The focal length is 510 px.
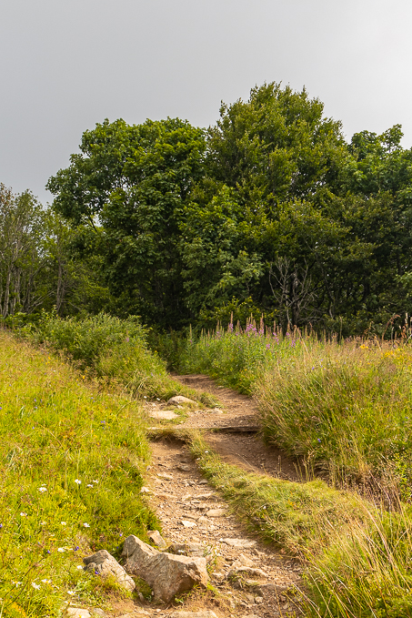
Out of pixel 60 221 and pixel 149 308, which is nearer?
pixel 149 308

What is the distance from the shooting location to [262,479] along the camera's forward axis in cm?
654

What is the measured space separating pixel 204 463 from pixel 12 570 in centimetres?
446

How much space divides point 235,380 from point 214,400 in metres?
2.59

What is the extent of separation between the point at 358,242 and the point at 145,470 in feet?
78.2

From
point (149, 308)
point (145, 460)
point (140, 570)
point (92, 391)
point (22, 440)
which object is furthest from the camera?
point (149, 308)

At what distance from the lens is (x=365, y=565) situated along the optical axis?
317 cm

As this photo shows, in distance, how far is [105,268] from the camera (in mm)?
25859

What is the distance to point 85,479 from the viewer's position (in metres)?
5.35

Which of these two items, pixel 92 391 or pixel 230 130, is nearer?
pixel 92 391

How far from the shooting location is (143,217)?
2487 cm

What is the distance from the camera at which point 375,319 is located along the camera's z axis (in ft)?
91.5

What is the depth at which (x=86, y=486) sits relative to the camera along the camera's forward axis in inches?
204

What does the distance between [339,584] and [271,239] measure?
25632mm

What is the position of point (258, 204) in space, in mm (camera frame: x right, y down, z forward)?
(2713, -5386, 29316)

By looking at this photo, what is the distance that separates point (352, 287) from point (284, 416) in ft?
75.7

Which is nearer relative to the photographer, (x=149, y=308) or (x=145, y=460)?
(x=145, y=460)

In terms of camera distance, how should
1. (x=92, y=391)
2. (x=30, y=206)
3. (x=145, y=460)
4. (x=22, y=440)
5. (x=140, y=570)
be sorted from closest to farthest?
(x=140, y=570)
(x=22, y=440)
(x=145, y=460)
(x=92, y=391)
(x=30, y=206)

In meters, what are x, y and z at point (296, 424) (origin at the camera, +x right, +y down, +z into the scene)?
(1.45, 1.88, 8.20)

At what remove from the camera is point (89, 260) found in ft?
88.7

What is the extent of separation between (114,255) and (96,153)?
5213mm

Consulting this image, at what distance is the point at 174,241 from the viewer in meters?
25.5

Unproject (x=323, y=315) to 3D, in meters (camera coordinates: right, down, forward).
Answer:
(6.44, 0.53, 29.54)
